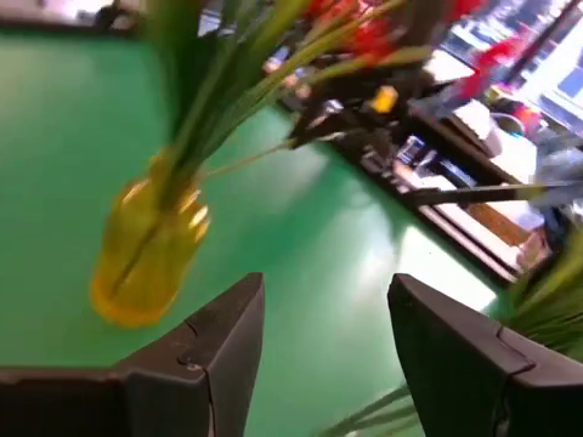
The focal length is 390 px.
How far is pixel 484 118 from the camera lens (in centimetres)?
111.1

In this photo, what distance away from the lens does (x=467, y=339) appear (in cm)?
6.9

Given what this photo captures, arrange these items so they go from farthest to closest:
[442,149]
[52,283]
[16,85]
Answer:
1. [442,149]
2. [16,85]
3. [52,283]

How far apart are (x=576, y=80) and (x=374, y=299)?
334.6 cm

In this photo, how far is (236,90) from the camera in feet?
0.68

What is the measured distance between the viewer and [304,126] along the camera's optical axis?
0.47 metres

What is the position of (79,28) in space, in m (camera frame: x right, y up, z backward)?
(-0.311, 0.279, -0.565)

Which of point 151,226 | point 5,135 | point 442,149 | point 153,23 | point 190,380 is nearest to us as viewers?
point 190,380

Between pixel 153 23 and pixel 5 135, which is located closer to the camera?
pixel 153 23

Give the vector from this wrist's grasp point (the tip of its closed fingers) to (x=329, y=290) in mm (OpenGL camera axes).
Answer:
(35, -59, -324)

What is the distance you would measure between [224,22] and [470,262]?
586mm

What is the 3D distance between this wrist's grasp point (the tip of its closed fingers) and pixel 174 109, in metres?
0.15

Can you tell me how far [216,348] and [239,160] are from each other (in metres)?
0.48

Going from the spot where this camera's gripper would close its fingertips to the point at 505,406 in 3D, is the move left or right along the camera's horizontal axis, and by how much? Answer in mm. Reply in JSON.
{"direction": "right", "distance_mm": 21}

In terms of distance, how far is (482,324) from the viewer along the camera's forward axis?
2.89 inches

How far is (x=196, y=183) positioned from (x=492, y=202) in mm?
522

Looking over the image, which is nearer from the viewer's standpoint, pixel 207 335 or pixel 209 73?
pixel 207 335

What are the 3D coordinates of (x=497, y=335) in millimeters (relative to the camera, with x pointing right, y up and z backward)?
(37, -21, -70)

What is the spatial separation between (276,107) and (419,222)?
1.066 ft

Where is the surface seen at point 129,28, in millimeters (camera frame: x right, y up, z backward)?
(-263, 308, -627)

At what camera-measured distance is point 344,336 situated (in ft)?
1.29

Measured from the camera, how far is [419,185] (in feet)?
2.31

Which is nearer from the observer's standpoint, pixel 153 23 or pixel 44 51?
pixel 153 23

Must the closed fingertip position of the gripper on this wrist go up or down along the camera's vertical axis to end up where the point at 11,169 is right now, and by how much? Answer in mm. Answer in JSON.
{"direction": "up", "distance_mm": 63}

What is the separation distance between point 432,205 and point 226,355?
67.9 centimetres

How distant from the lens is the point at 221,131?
0.723 feet

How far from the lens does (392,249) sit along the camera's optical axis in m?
0.56
